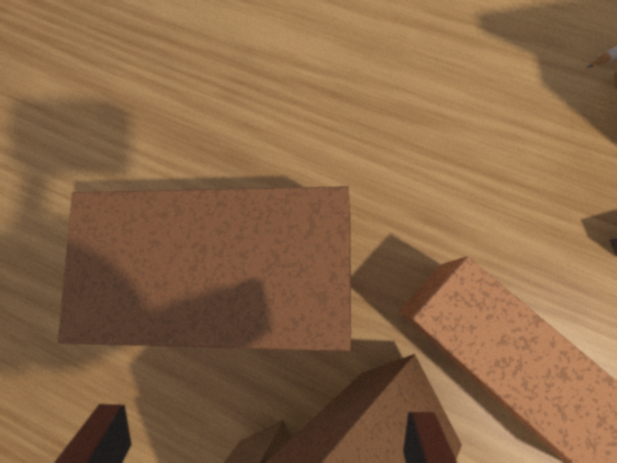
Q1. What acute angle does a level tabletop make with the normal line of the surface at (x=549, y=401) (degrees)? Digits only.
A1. 90

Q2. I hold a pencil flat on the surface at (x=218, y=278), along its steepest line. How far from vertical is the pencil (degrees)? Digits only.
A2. 90

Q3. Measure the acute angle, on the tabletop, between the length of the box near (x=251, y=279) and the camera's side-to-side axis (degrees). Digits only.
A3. 0

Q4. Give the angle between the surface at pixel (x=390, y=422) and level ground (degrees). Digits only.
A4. 62

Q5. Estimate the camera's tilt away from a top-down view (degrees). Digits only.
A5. 11

